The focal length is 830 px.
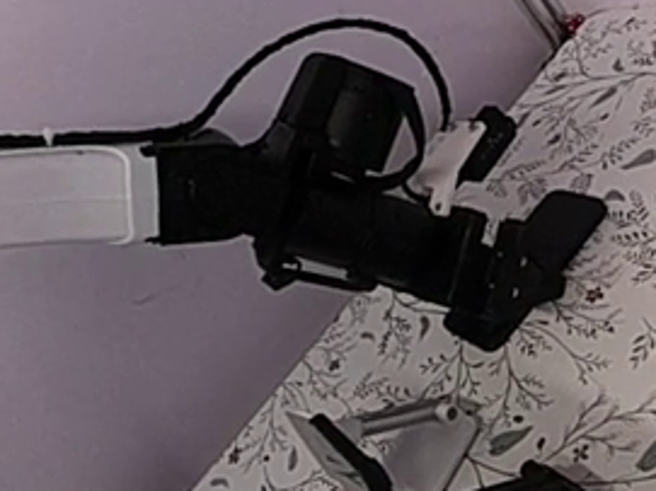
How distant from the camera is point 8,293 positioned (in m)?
0.711

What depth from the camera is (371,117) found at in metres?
0.484

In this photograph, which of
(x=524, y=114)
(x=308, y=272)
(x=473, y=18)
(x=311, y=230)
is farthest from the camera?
(x=473, y=18)

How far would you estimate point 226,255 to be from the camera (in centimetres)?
79.3

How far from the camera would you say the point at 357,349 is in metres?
0.707

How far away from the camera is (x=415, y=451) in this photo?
56.6 centimetres

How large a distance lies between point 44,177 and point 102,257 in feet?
1.029

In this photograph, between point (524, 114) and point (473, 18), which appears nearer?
point (524, 114)

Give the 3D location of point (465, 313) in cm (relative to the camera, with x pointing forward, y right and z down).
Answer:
(53.1, 9.0, 4.4)

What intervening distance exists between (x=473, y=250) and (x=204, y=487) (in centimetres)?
35.4

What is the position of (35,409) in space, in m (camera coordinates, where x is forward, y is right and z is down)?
(0.738, -0.278, 0.154)

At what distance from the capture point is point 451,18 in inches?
33.66

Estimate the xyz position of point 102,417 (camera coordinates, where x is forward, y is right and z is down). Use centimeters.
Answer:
(76.7, -21.9, 16.5)

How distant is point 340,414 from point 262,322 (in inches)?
7.39

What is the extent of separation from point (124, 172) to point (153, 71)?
0.317 meters

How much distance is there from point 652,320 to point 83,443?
1.763 feet

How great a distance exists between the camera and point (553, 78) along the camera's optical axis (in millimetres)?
799

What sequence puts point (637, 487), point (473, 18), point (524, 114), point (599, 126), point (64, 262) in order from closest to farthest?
point (637, 487) → point (599, 126) → point (64, 262) → point (524, 114) → point (473, 18)

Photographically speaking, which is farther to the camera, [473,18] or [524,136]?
[473,18]

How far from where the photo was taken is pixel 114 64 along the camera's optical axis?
2.359ft

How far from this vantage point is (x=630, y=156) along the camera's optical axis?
2.039 feet

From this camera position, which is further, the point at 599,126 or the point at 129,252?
the point at 129,252

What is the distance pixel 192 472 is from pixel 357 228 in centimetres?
42.5
